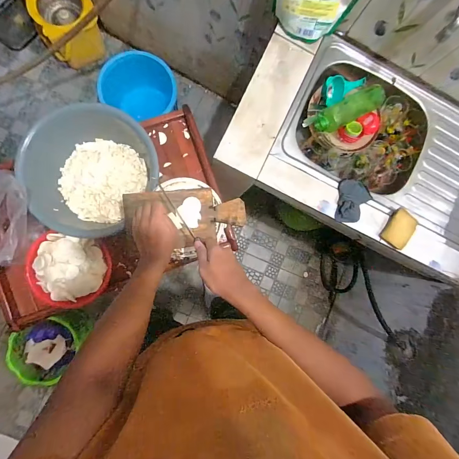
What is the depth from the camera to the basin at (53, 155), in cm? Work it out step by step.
Edges: (14, 170), (159, 170)
Actual size across the view ≈ 36.0 cm
Apparent size = 159 − 14 = 145 px
Focal length ≈ 280 px
Depth = focal length × actual size ÷ apparent size = 280 × 36.0 ÷ 145 = 69.5 cm
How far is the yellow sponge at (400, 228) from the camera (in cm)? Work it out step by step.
Edges: (409, 213), (388, 244)
Actual size across the view ≈ 10.5 cm
Apparent size = √((409 − 388)² + (244 − 213)²) = 37 px
Depth = focal length × actual size ÷ apparent size = 280 × 10.5 ÷ 37 = 79.5 cm
